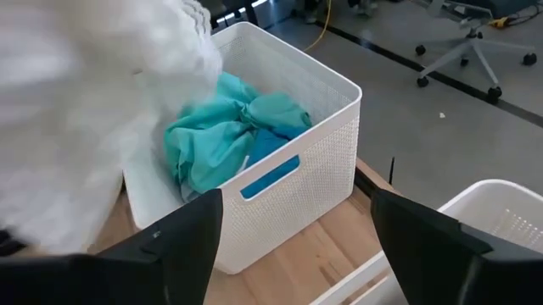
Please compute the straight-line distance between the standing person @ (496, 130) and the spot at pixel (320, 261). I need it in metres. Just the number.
can't see any standing person
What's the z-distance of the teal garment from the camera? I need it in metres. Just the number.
0.455
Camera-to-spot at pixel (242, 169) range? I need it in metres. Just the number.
0.455
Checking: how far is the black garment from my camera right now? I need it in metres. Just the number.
no black garment in view
